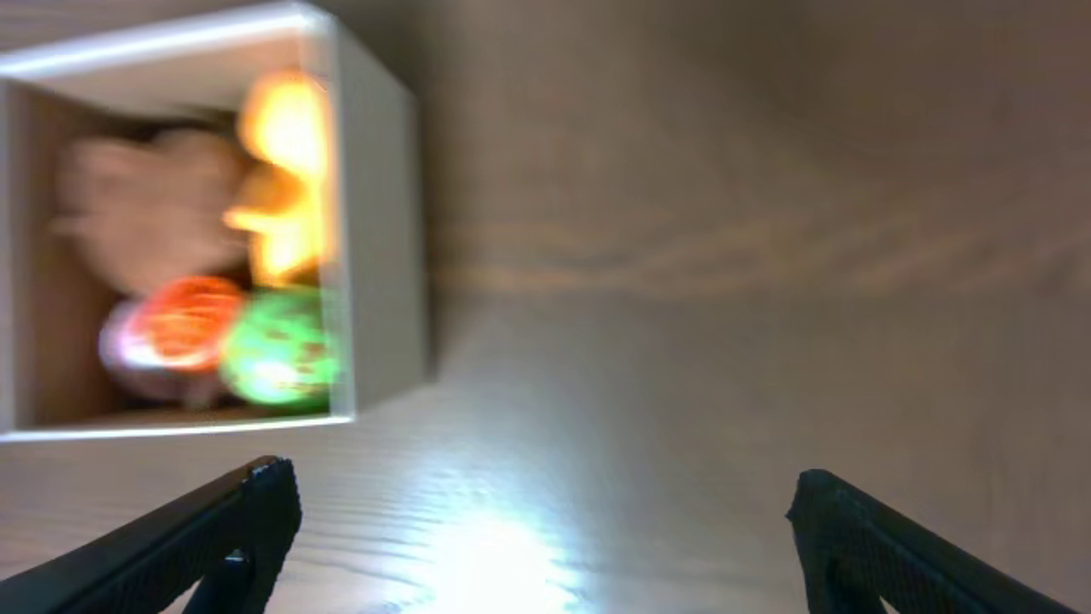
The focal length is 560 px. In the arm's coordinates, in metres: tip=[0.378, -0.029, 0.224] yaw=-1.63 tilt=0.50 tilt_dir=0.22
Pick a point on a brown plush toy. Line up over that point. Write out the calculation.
Brown plush toy: at (145, 193)
Spot straight below the gripper: (602, 384)
Gap right in the picture ≈ -0.228 m
Gap up in the picture ≈ 0.101 m
Picture right, in the arm's axes = (cos(yaw), sin(yaw)) = (cos(-1.63), sin(-1.63)) = (-0.059, -0.998)
Picture up, in the arm's axes = (-sin(yaw), cos(yaw)) = (0.998, -0.059)
Move = gap right × picture right + gap up × picture up = -0.228 × (-0.059, -0.998) + 0.101 × (0.998, -0.059) = (0.114, 0.222) m
New position = tip + move = (0.378, -0.029) + (0.114, 0.222) = (0.492, 0.193) m
Distance to move = √(0.114² + 0.222²) = 0.250 m
Lined up to begin with (within 0.02 m)? 0.250 ≥ 0.02, so no
